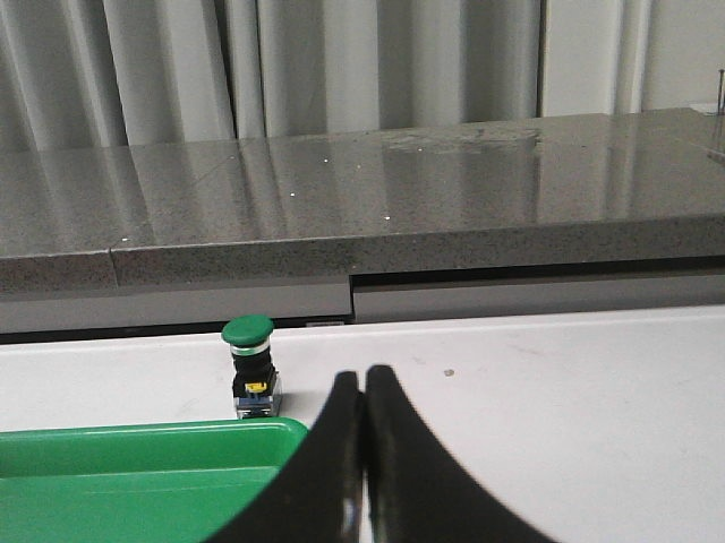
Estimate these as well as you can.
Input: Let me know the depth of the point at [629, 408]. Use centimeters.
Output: about 41.7 cm
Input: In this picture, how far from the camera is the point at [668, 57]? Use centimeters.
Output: about 101.9 cm
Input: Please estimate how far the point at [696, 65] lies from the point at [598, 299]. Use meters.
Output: about 0.715 m
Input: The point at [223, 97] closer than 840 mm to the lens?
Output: no
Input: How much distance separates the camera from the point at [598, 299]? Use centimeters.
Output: about 55.4 cm
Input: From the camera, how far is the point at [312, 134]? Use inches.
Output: about 45.4 in
